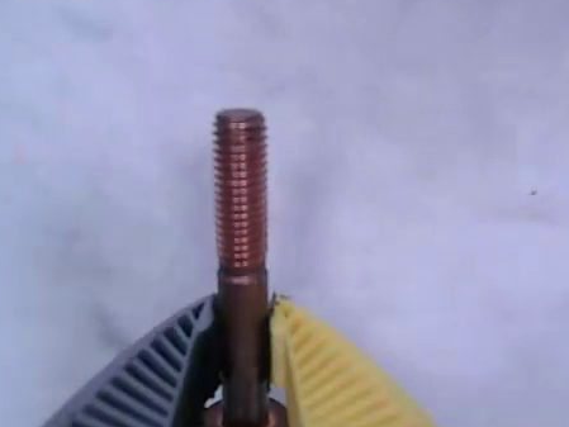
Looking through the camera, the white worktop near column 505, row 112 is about 11.7 cm away.
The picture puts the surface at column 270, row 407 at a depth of 12.8 cm.
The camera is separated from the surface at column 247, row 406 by 12.2 cm.
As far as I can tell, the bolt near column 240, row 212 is 10.8 cm from the camera.
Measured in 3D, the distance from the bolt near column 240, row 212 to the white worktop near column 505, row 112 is 5.7 cm.
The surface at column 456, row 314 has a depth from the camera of 13.5 cm.
